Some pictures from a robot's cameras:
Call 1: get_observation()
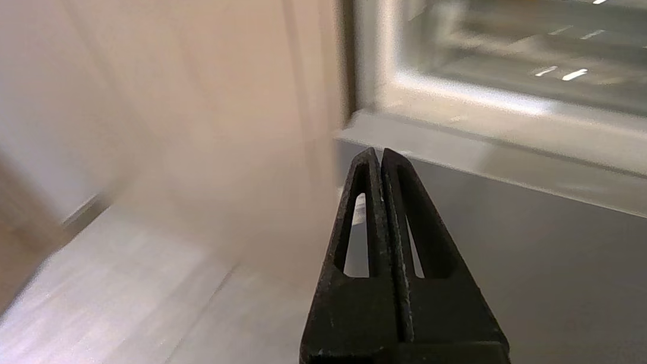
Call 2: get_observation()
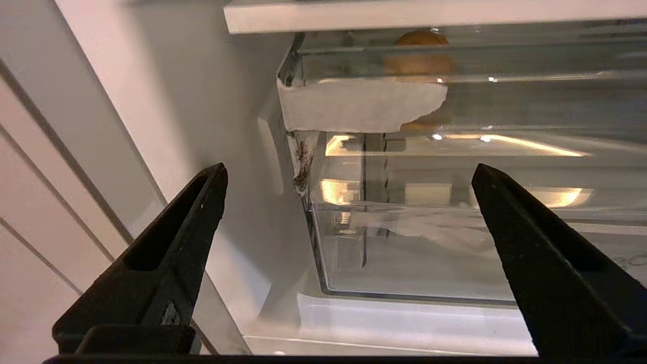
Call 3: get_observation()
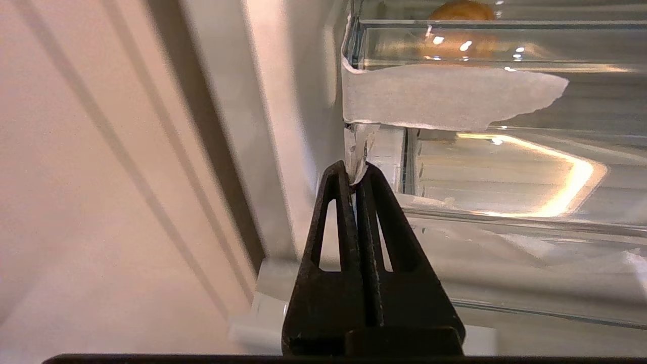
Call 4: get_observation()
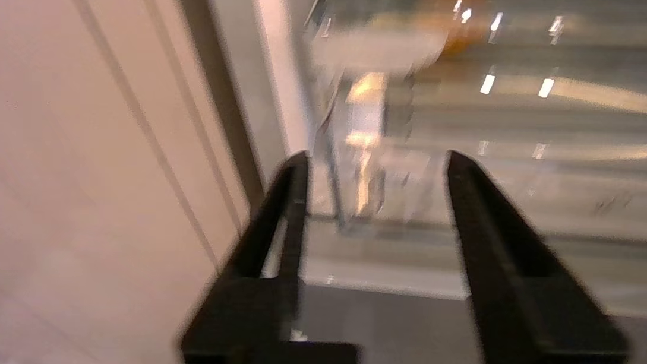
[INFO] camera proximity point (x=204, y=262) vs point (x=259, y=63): Point (x=259, y=63).
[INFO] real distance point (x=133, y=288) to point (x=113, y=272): 3.5 cm.
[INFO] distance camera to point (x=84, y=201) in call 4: 36.9 cm.
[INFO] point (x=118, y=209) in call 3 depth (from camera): 25.1 cm.
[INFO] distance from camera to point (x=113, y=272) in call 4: 45.2 cm.
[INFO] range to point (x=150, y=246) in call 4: 41.6 cm.
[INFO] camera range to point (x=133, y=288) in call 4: 47.5 cm.
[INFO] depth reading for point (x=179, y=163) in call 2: 12.4 cm.
